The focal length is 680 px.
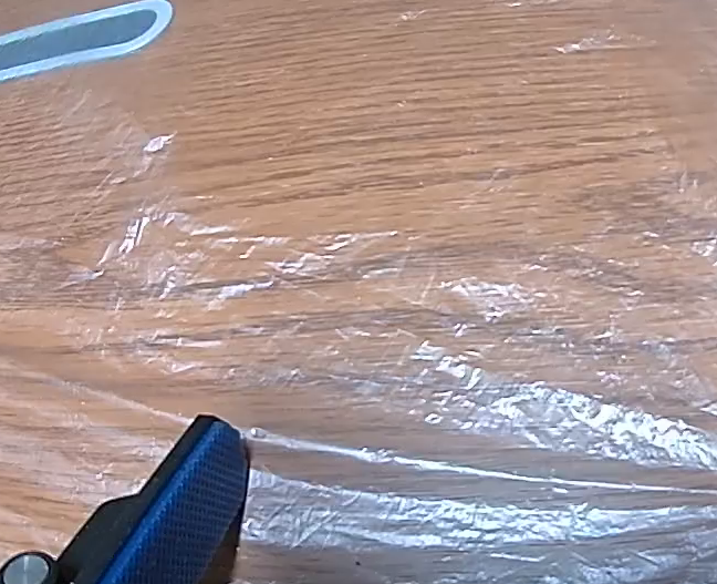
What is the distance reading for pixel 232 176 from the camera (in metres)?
0.163

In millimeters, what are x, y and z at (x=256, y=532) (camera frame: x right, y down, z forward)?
(-20, 43, 117)

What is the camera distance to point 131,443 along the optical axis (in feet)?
0.434

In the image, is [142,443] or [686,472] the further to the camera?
[142,443]

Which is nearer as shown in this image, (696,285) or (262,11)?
(696,285)

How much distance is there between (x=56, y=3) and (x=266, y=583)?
22.8cm

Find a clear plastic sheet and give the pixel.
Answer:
(565,337)

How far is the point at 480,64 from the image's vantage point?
16.6 centimetres

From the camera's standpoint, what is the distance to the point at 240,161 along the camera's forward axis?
6.49 inches

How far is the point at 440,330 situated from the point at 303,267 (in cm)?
3.3

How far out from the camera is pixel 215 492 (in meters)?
0.108

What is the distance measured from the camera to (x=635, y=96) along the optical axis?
15.0 cm

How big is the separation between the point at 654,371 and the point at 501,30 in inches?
4.09

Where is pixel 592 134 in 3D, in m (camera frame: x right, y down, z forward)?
(0.053, -0.036, 0.147)

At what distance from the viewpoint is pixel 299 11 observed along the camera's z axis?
195mm

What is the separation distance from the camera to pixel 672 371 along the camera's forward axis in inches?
4.52

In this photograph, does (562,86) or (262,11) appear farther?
(262,11)

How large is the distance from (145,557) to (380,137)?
0.109 m
